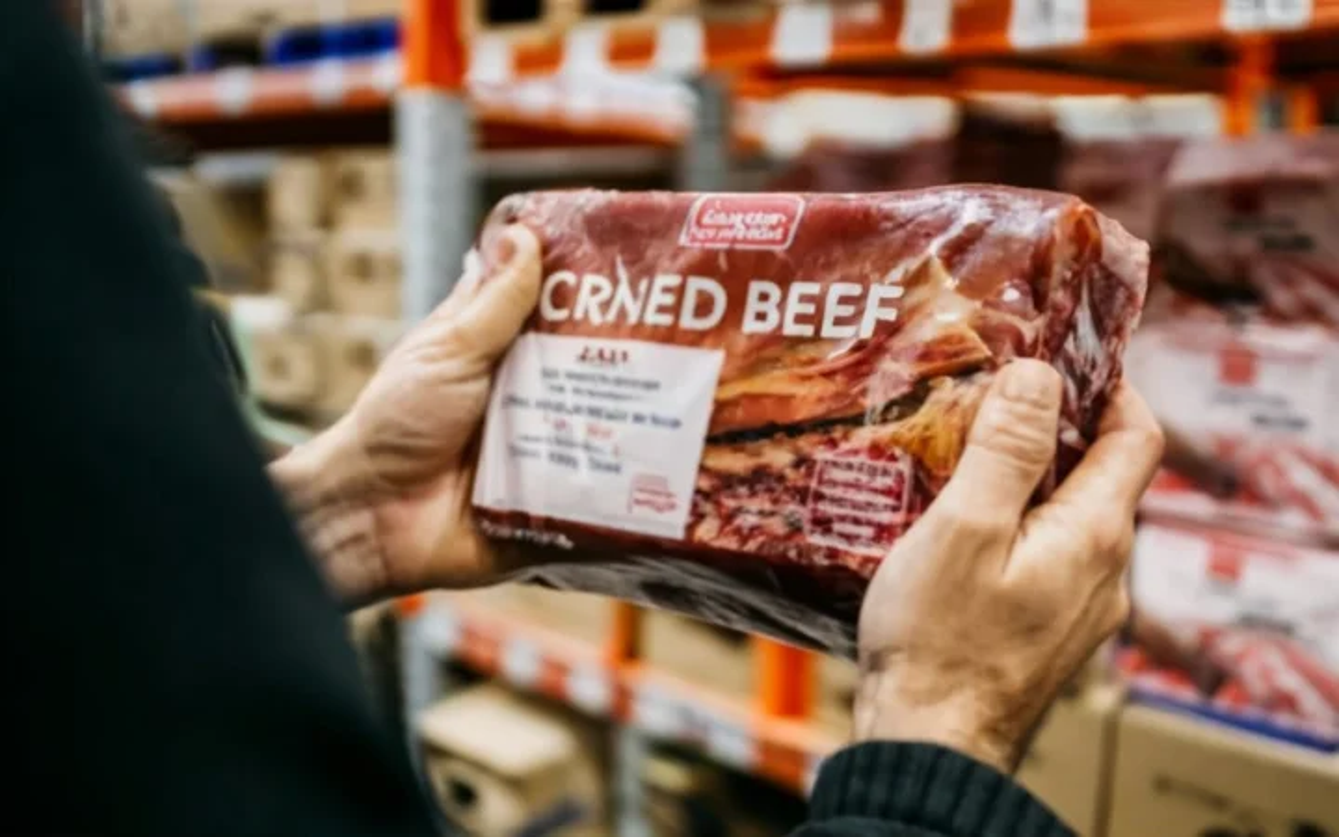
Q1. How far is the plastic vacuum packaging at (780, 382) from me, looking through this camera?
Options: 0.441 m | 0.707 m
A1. 0.707 m

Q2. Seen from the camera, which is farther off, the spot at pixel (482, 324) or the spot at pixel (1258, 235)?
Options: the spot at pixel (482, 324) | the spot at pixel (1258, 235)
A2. the spot at pixel (1258, 235)

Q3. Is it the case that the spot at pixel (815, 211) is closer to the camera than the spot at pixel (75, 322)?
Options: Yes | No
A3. No

